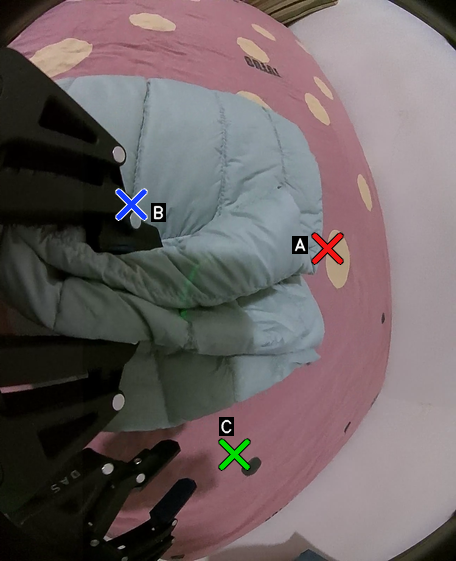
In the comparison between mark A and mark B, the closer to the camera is mark B.
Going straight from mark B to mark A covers 328 millimetres.
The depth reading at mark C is 218 millimetres.
